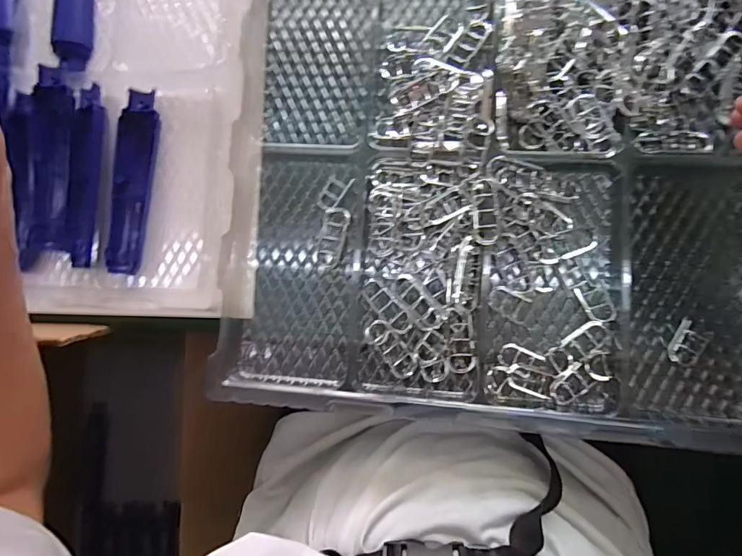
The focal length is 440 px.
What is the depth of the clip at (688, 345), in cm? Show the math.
Edges: (693, 322), (669, 360)
Physical size ≈ 3.5 cm
Size in pixels = √((693 - 669)² + (360 - 322)²) = 45 px
Depth = focal length × physical size / size in pixels = 440 × 3.5 / 45 = 34.2 cm
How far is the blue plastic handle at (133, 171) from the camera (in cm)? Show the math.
Edges: (142, 92), (124, 274)
Physical size ≈ 16.6 cm
Size in pixels = √((142 - 124)² + (274 - 92)²) = 183 px
Depth = focal length × physical size / size in pixels = 440 × 16.6 / 183 = 39.9 cm
